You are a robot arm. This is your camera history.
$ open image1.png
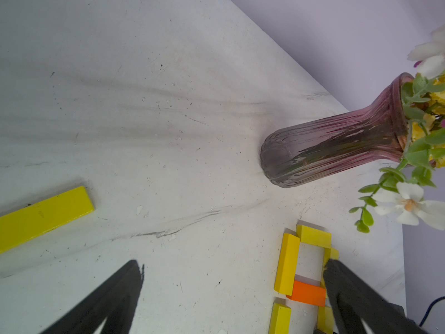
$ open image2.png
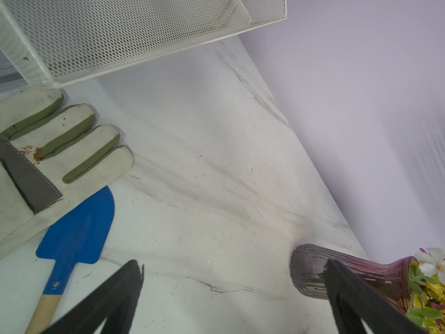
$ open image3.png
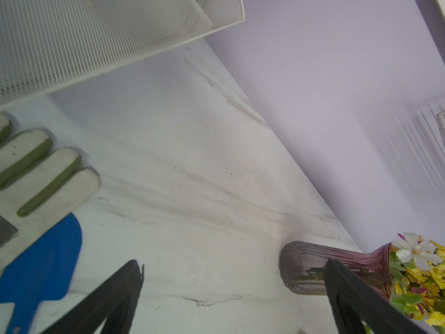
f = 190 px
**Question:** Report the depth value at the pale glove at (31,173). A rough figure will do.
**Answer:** approximately 10 inches

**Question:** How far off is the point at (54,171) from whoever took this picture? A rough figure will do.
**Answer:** approximately 10 inches

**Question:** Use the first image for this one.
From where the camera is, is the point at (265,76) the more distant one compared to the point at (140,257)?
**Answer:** yes

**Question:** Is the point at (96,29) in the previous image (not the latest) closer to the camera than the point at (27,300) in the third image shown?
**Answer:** yes

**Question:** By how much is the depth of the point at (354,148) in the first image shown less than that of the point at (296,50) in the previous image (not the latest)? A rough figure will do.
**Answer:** 9 inches

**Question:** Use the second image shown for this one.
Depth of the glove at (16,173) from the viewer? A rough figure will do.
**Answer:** approximately 9 inches

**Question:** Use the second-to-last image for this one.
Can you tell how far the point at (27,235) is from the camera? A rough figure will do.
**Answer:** approximately 9 inches

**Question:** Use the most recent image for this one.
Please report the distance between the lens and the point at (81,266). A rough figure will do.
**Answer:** approximately 10 inches

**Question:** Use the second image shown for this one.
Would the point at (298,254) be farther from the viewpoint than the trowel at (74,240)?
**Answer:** yes

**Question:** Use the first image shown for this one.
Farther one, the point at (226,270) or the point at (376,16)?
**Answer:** the point at (376,16)

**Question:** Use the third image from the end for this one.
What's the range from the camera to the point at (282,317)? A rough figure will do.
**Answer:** approximately 12 inches

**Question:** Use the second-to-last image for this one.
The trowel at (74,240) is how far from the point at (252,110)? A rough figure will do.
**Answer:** approximately 16 inches

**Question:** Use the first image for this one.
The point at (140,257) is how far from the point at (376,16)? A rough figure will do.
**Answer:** approximately 23 inches

